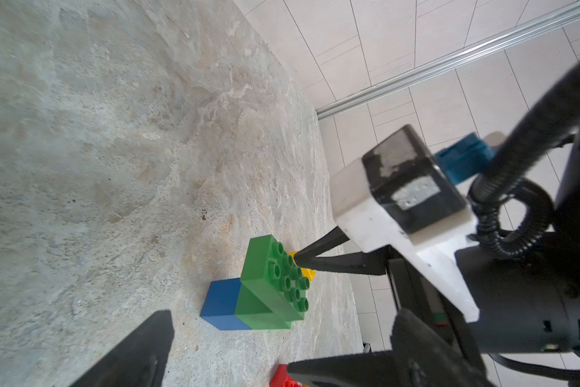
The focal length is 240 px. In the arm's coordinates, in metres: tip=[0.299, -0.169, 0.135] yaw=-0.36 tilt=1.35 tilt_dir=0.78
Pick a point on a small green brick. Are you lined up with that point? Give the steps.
Small green brick: at (273, 278)
Where the gripper would land if lowered straight down: (99, 334)
Gap right in the image ≈ 0.049 m
Gap up in the image ≈ 0.030 m
Image right, in the arm's axes = (cos(yaw), sin(yaw)) = (cos(-0.36), sin(-0.36)) = (0.936, -0.352)
Image up, in the arm's axes = (-sin(yaw), cos(yaw)) = (0.352, 0.936)
Move = gap right · image right + gap up · image up = 0.049 · (0.936, -0.352) + 0.030 · (0.352, 0.936) = (0.056, 0.011) m
New position = tip + move = (0.299, -0.169) + (0.056, 0.011) = (0.355, -0.158) m
Distance to move = √(0.056² + 0.011²) = 0.057 m
Lined up (within 0.02 m)? 0.057 ≥ 0.02, so no
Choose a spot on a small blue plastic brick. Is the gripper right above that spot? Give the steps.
Small blue plastic brick: at (217, 313)
Where the gripper would land if lowered straight down: (99, 334)
Gap right in the image ≈ 0.078 m
Gap up in the image ≈ 0.020 m
Image right, in the arm's axes = (cos(yaw), sin(yaw)) = (cos(-0.36), sin(-0.36)) = (0.936, -0.352)
Image up, in the arm's axes = (-sin(yaw), cos(yaw)) = (0.352, 0.936)
Move = gap right · image right + gap up · image up = 0.078 · (0.936, -0.352) + 0.020 · (0.352, 0.936) = (0.080, -0.009) m
New position = tip + move = (0.299, -0.169) + (0.080, -0.009) = (0.379, -0.178) m
Distance to move = √(0.080² + (-0.009)²) = 0.081 m
Lined up (within 0.02 m)? 0.081 ≥ 0.02, so no
